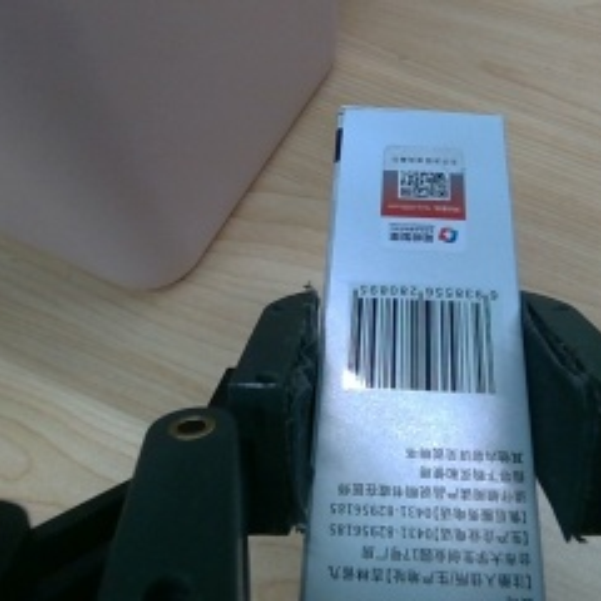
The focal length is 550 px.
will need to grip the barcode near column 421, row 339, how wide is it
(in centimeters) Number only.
1.6
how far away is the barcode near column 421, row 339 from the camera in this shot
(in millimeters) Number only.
90
